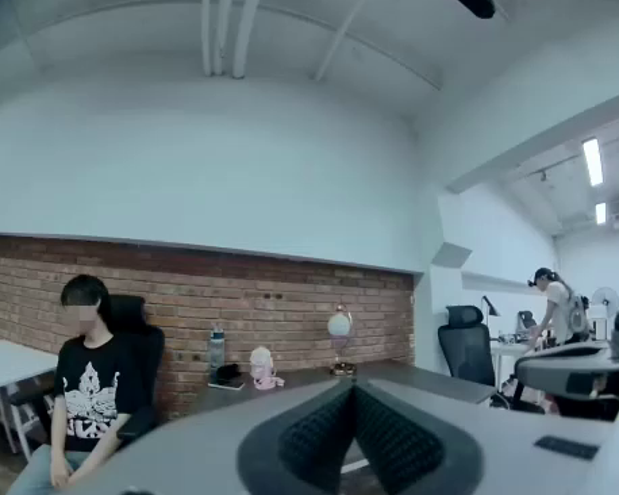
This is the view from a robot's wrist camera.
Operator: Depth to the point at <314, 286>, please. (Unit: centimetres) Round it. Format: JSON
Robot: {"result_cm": 125}
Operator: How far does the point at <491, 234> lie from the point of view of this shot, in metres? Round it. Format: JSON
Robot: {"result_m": 1.87}
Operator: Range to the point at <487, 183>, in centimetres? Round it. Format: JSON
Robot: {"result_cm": 221}
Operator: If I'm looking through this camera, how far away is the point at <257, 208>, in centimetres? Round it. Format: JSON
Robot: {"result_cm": 114}
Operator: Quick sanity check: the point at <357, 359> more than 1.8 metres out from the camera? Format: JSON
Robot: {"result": false}
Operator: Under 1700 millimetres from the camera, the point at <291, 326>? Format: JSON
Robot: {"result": true}
